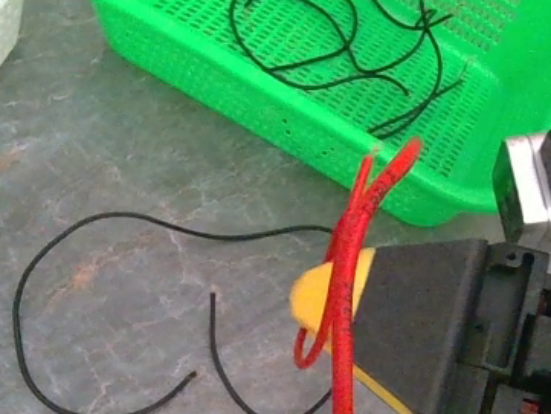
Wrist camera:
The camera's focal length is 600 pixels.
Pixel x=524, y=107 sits 18.4 in from the camera.
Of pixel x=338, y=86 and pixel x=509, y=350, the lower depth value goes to pixel x=509, y=350.
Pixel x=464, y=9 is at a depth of 20.7 in.
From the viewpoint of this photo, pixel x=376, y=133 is 19.1 in away.
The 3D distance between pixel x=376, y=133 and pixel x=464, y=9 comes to 5.9 in.
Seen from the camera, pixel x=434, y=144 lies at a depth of 19.3 in.
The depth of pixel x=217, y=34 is 19.9 in.
